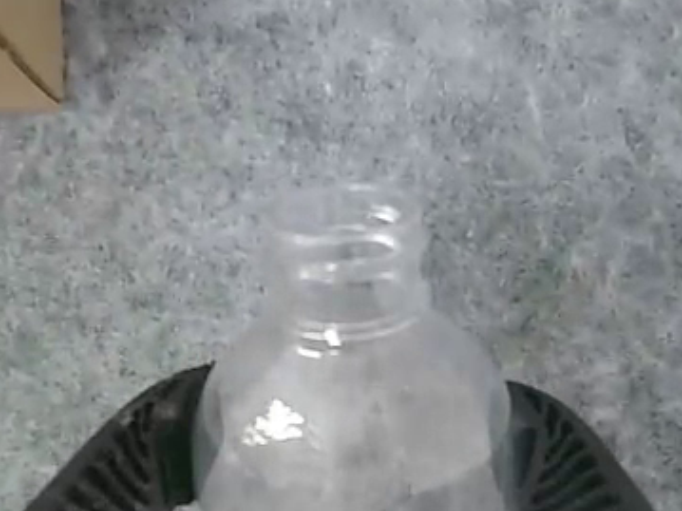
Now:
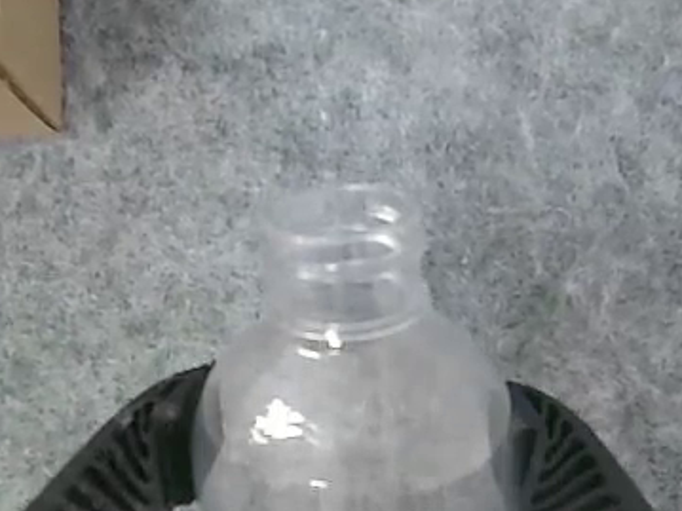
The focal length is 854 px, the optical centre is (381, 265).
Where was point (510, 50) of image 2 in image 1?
[517, 20]
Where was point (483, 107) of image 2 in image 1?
[489, 78]
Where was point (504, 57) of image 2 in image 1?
[511, 28]
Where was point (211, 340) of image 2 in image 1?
[215, 314]
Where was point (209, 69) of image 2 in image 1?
[212, 39]
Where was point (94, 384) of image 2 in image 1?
[98, 357]
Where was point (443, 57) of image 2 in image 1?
[449, 28]
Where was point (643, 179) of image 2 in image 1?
[650, 152]
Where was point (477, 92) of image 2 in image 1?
[484, 63]
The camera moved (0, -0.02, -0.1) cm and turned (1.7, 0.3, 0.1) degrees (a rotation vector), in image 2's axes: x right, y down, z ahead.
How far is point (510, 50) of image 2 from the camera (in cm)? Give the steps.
In image 1: (517, 20)
Lens distortion: small
Without the rotation = (517, 20) rotated by (-1.7, -0.3, -0.1) degrees = (511, 47)
Parallax in y = 47 - 50 = -3 px, too small to triangulate
Estimated depth ≈ 20.5 cm
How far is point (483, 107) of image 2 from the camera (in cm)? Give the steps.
In image 1: (489, 78)
Lens distortion: small
Without the rotation = (489, 78) rotated by (-1.7, -0.3, -0.1) degrees = (484, 104)
Parallax in y = 104 - 107 = -3 px, too small to triangulate
Estimated depth ≈ 20.2 cm
